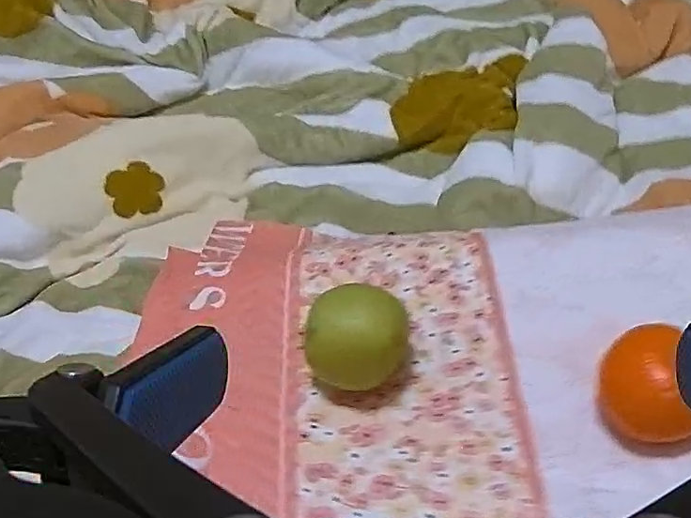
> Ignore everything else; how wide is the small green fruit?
50 millimeters
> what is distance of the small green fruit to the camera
311 millimeters
